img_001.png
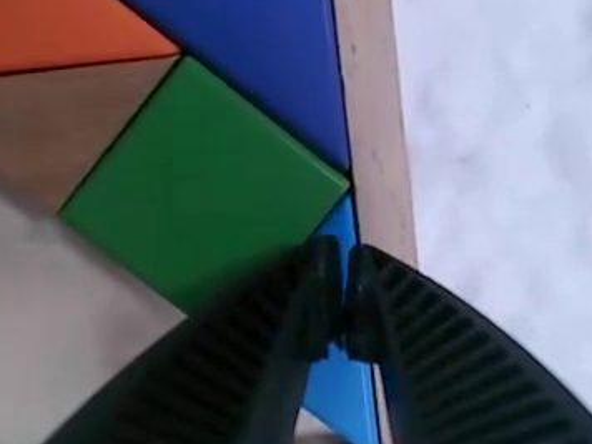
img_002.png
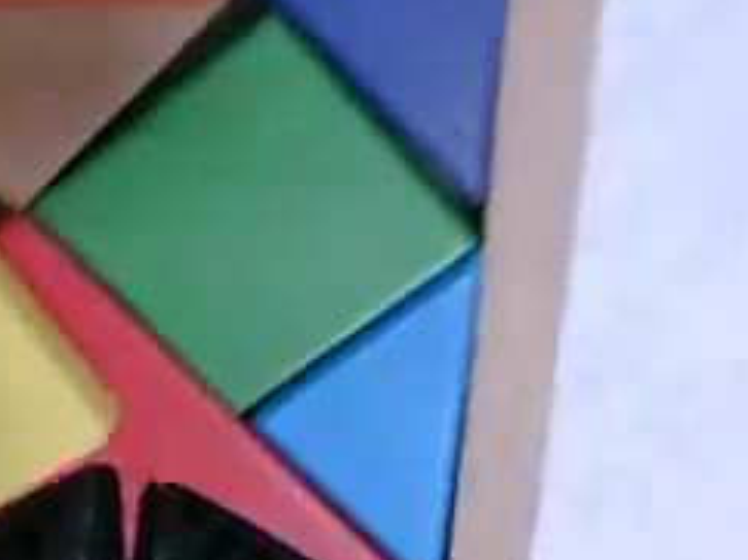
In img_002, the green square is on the left.
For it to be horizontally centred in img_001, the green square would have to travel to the right.
